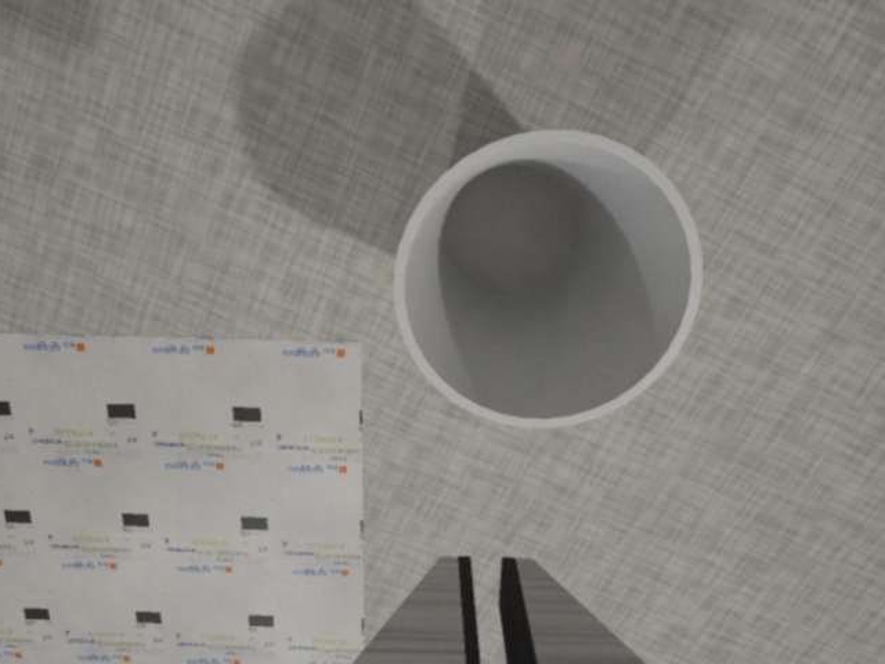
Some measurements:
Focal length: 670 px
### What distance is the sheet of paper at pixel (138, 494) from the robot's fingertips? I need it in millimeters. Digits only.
257

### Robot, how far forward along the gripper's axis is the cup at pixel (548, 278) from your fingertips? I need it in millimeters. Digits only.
182

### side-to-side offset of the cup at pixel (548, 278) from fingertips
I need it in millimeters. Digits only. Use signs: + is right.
41

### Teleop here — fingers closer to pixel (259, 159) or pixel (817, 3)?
pixel (259, 159)

